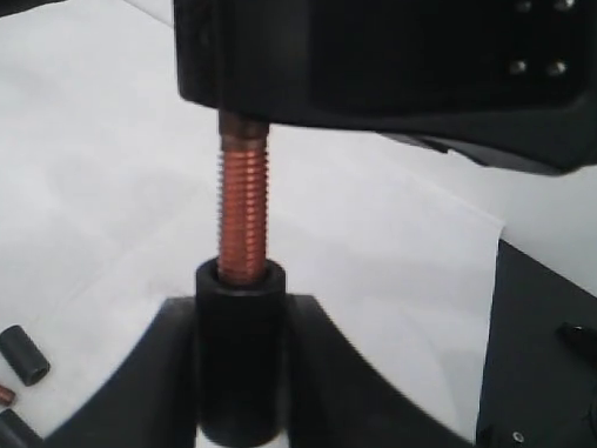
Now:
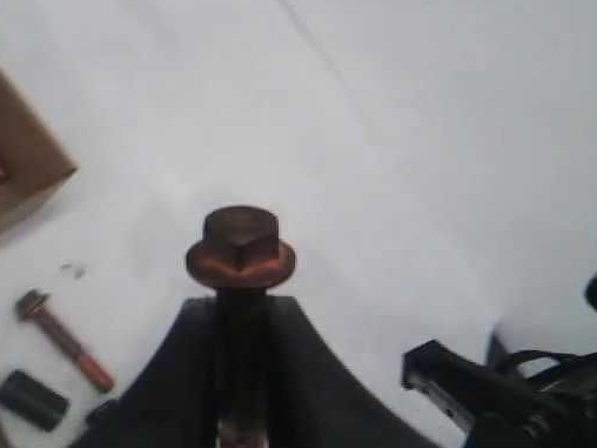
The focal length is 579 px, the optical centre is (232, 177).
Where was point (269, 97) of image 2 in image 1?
hidden
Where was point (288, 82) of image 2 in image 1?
hidden
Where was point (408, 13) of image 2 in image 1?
out of view
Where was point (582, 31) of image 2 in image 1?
out of view
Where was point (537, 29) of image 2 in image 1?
out of view
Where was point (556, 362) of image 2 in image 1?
moved
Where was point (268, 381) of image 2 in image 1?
on the gripper
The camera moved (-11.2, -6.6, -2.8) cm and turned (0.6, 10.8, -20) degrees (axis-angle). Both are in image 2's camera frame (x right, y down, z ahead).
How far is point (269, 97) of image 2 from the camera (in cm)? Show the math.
Match in image 1: hidden, so can't triangulate
Estimated depth ≈ 71.6 cm
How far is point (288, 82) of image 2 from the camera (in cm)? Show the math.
Match in image 1: hidden, so can't triangulate
Estimated depth ≈ 73.1 cm
